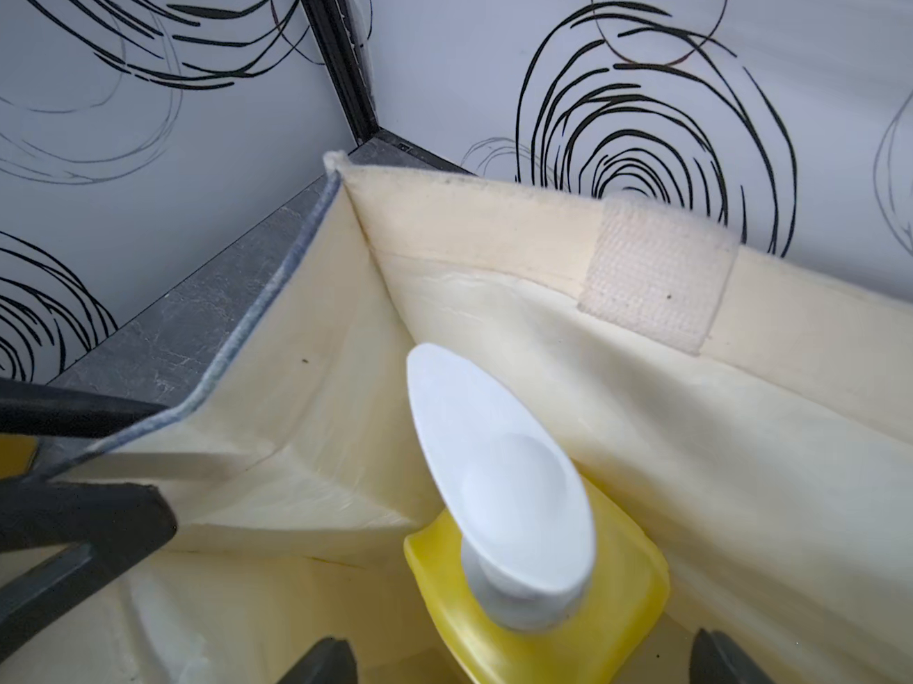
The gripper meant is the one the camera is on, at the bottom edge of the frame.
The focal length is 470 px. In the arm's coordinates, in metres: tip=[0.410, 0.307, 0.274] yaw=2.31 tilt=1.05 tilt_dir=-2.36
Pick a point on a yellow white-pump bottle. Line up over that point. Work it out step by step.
Yellow white-pump bottle: at (540, 648)
Spot straight below the gripper: (534, 674)
Gap right in the image ~ 0.003 m
Gap up in the image ~ 0.006 m
Image right, in the arm's axes = (cos(yaw), sin(yaw)) = (cos(2.31), sin(2.31)) = (-0.674, 0.739)
Image up, in the arm's axes = (-sin(yaw), cos(yaw)) = (-0.739, -0.674)
Move = gap right * image right + gap up * image up = 0.003 * (-0.674, 0.739) + 0.006 * (-0.739, -0.674) = (-0.006, -0.002) m
Goal = tip + move = (0.410, 0.307) + (-0.006, -0.002) = (0.404, 0.305) m
Length of the move = sqrt((-0.006)**2 + (-0.002)**2) = 0.006 m
Lined up before the move (within 0.02 m)? 0.006 < 0.02, so yes
